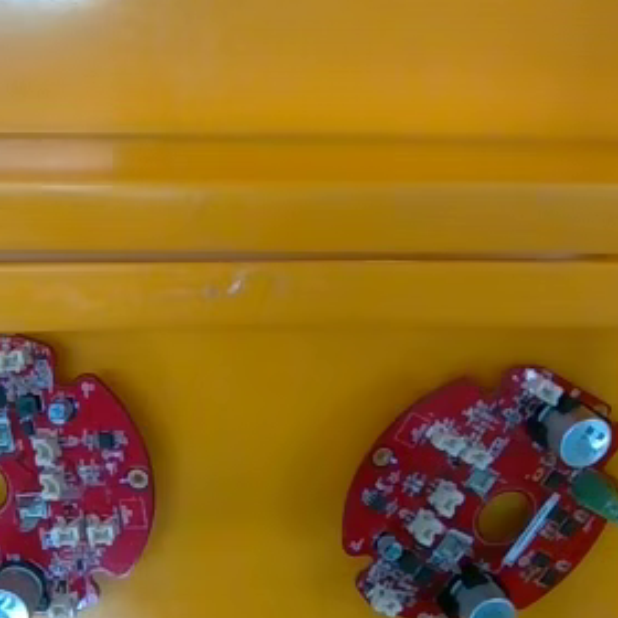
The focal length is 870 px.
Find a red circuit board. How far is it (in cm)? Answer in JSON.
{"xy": [462, 438], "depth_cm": 25.0}
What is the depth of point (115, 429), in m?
0.251
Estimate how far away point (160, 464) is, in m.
0.271
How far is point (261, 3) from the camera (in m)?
0.227
